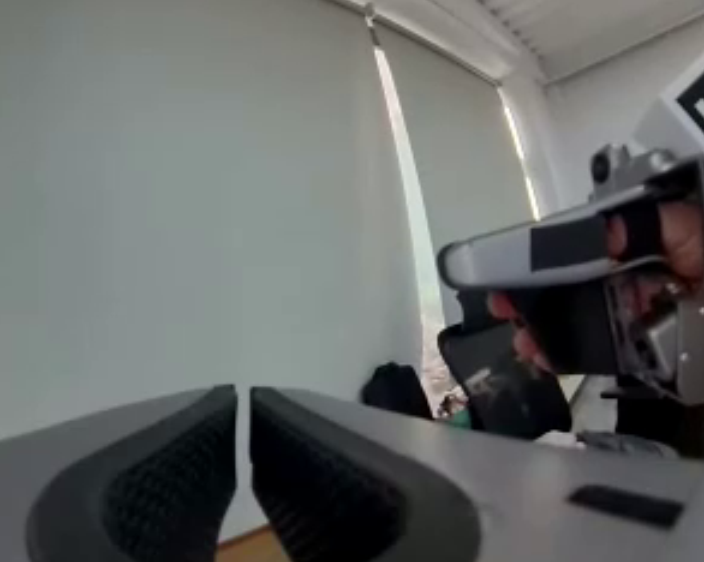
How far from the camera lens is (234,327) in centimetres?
104.4

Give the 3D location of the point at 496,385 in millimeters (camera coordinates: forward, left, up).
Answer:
(1486, -574, -416)

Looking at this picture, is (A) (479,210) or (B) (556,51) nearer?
(A) (479,210)

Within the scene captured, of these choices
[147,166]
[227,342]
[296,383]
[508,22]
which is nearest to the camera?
[147,166]

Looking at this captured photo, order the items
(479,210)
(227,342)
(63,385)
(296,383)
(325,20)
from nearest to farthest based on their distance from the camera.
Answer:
(63,385), (227,342), (296,383), (325,20), (479,210)

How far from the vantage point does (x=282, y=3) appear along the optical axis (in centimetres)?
130.6

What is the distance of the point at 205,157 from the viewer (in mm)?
1004

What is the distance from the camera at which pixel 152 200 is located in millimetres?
878

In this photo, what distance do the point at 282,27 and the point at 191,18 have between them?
0.44 metres

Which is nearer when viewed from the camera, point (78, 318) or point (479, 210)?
point (78, 318)

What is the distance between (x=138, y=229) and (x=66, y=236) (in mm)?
195

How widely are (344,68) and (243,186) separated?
88.4 centimetres

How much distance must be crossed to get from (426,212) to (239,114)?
1072mm

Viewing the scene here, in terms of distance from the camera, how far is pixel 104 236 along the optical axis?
779mm

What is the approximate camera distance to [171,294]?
90.9 centimetres

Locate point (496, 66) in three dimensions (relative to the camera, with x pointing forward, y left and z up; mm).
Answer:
(2749, -1295, 1705)

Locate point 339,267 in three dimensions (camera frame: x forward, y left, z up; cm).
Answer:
(137.5, 4.3, 4.8)

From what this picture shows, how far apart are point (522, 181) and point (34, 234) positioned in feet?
10.64

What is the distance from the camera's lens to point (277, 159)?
1.21 metres

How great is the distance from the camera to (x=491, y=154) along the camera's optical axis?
2569mm

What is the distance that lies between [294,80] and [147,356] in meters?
1.16

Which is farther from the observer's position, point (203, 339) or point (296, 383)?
point (296, 383)

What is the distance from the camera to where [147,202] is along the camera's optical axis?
0.87 meters
